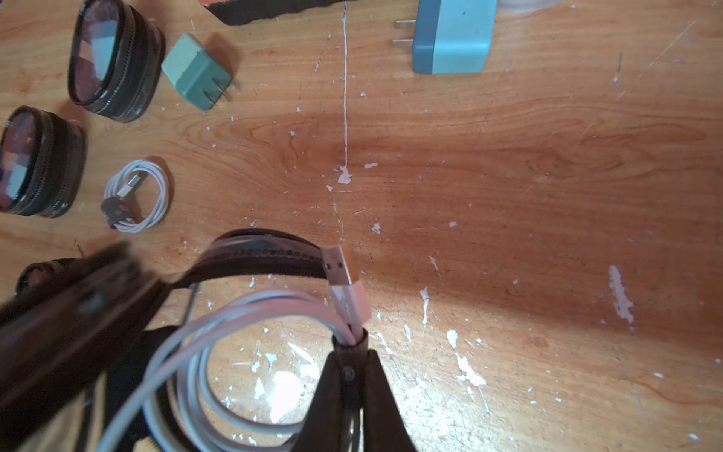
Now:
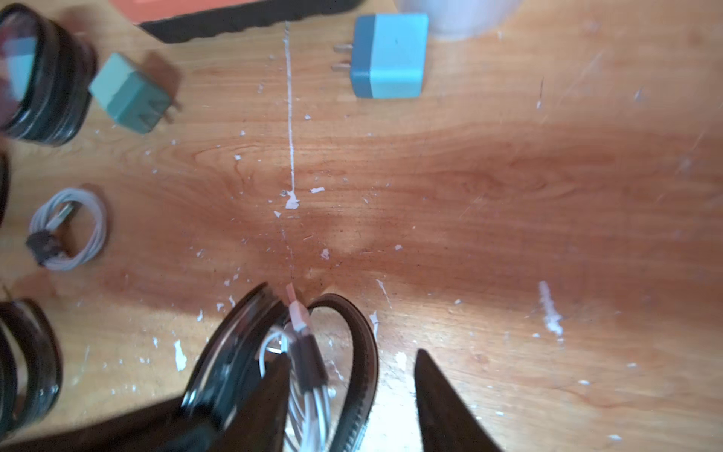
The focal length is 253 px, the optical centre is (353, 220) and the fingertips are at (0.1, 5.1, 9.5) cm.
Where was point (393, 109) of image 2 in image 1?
[452, 85]
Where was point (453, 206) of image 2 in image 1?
[515, 184]
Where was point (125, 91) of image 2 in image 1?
[193, 68]
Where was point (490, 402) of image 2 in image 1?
[547, 387]
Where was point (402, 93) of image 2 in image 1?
[464, 69]
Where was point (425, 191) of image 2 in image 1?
[484, 168]
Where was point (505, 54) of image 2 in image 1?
[578, 27]
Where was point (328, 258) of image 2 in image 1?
[379, 232]
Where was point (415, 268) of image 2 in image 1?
[470, 246]
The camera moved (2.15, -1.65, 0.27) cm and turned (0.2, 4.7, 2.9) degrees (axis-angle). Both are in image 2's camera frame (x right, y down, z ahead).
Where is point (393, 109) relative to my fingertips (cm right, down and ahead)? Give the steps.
Match in image 1: (452, 85)
Lens distortion: small
Without the rotation = (452, 85) rotated by (-0.2, -4.7, -2.9) degrees = (422, 86)
Shift in x = 422 - 393 = 29 px
Pixels from centre = 422 - 353 = 69 px
Depth = (focal length * move right - pixels from centre * move ahead) / shift = (253 * 2.15 - 69 * 0.27) / 29 = (543.95 - 18.63) / 29 = 525.32 / 29 = 18.1 cm
Right of the camera ≈ 2.8 cm
Down from the camera ≈ -7.4 cm
From the fingertips = (right, down, depth) - fingertips = (2.8, -7.4, 18.1) - (0.1, 5.1, 9.5) = (2.7, -12.5, 8.6) cm
If I closed now, would that point be between the fingertips? no
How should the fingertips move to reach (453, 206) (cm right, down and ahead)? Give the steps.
Match in image 1: (515, 184)
Lens distortion: small
Without the rotation = (515, 184) rotated by (-0.2, -4.7, -2.9) degrees = (485, 179)
Shift in x = 485 - 453 = 32 px
Pixels from centre = 485 - 353 = 132 px
Depth = (focal length * move right - pixels from centre * move ahead) / shift = (253 * 2.15 - 132 * 0.27) / 32 = (543.95 - 35.64) / 32 = 508.31 / 32 = 15.9 cm
Right of the camera = (x - centre x) * depth / focal length = (453 - 353) * 15.9 / 253 = 6.3 cm
Down from the camera = (y - centre y) * depth / focal length = (206 - 220) * 15.9 / 253 = -0.9 cm
From the fingertips = (right, down, depth) - fingertips = (6.3, -0.9, 15.9) - (0.1, 5.1, 9.5) = (6.2, -6.0, 6.4) cm
If I closed now, would that point be between the fingertips? no
